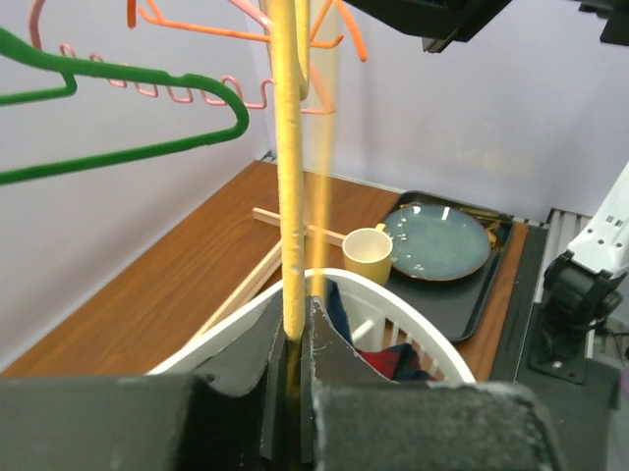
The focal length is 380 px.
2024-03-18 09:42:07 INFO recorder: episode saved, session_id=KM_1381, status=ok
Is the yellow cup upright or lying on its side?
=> The yellow cup is upright.
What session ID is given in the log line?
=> The session ID is KM_1381.
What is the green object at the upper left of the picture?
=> It is a green clothes hanger.
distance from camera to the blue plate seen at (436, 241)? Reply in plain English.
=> That's 75.4 cm.
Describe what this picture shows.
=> A robot gripper is in front of colorful hangers and a white basket with cloth in it, with a yellow cup and a blue-gray plate on a black tray behind them on a wooden surface.
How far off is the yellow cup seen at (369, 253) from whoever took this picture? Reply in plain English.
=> 63.1 cm or so.
